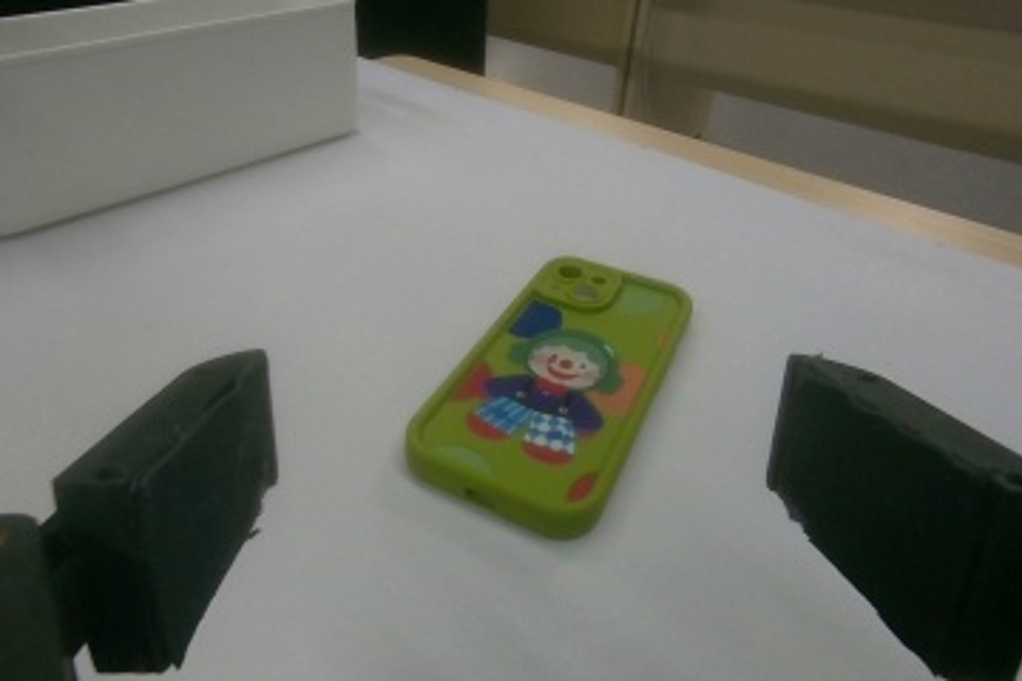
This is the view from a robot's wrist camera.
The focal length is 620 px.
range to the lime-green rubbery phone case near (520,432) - 8.9 in.
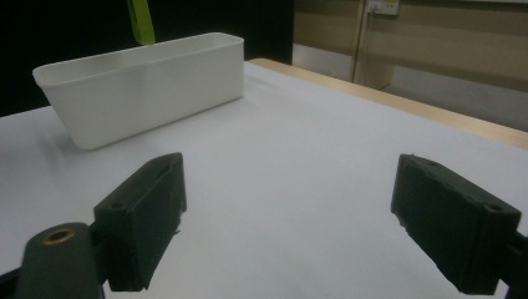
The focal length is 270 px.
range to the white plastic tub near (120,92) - 13.3 in.
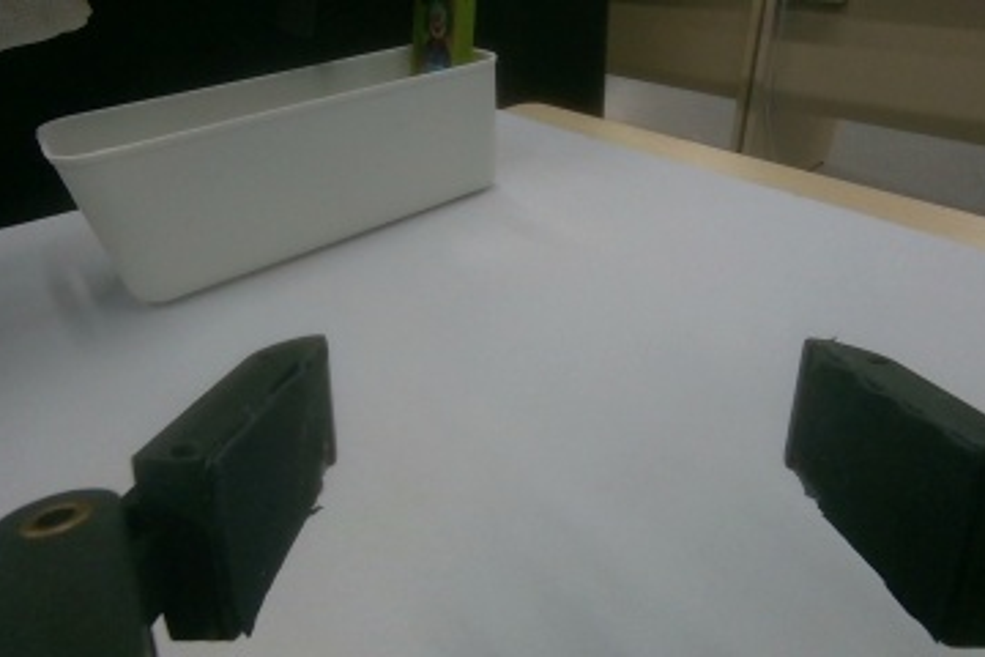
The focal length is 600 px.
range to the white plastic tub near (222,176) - 13.2 in.
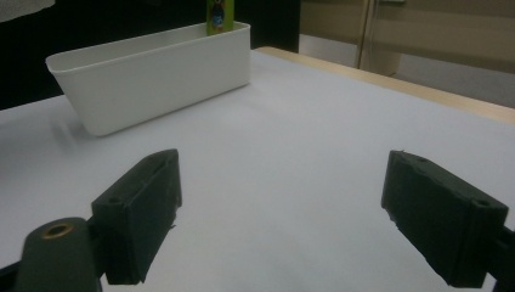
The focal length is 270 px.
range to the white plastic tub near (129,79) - 13.2 in.
